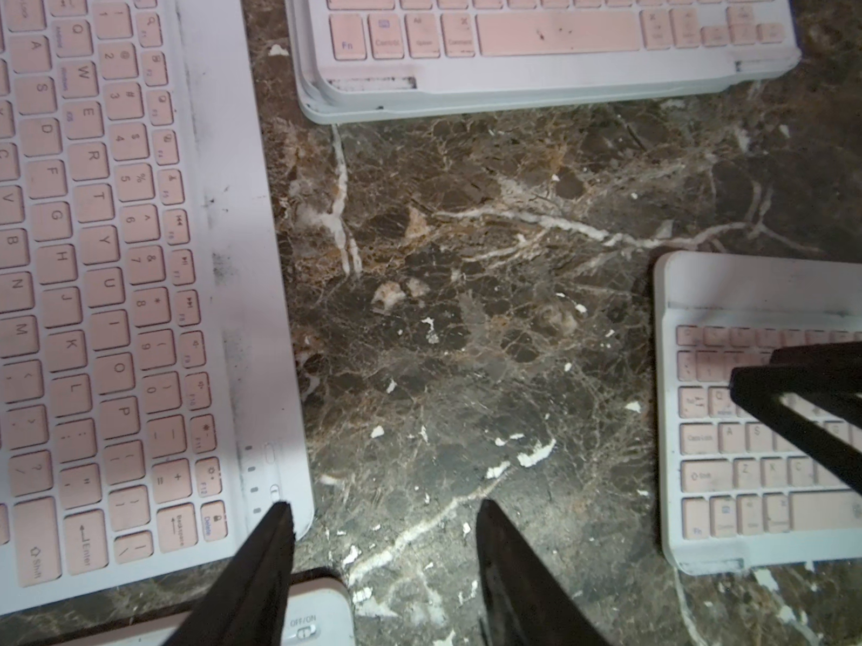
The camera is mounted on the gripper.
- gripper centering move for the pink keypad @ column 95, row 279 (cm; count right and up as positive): (-11.8, +3.3)
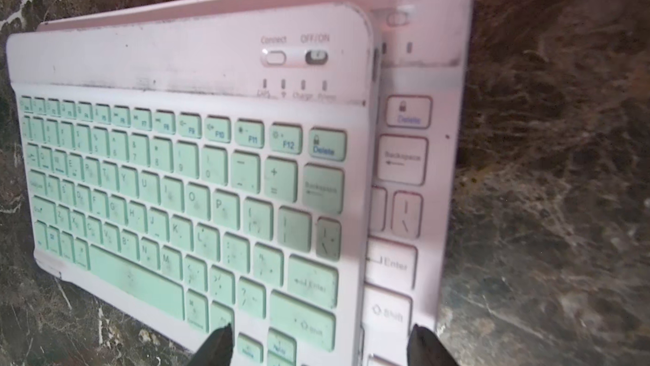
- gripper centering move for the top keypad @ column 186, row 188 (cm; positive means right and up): (-5.9, +1.8)
